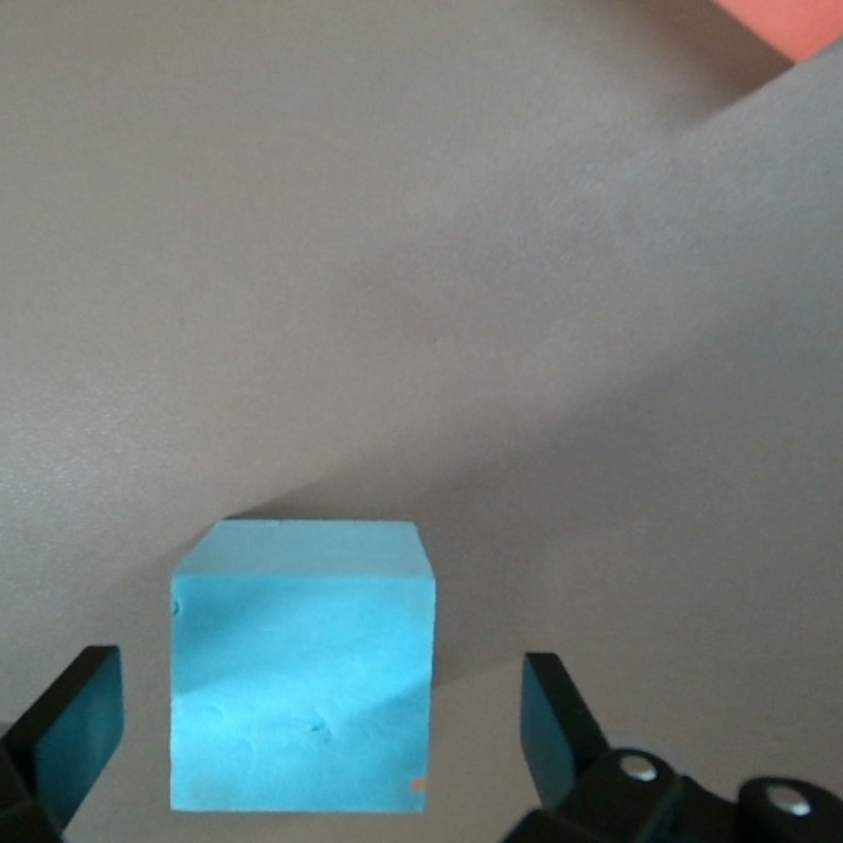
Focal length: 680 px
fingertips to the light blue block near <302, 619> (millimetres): 21
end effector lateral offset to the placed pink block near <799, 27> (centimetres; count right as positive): +13.1
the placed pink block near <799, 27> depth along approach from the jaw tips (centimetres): 4.0
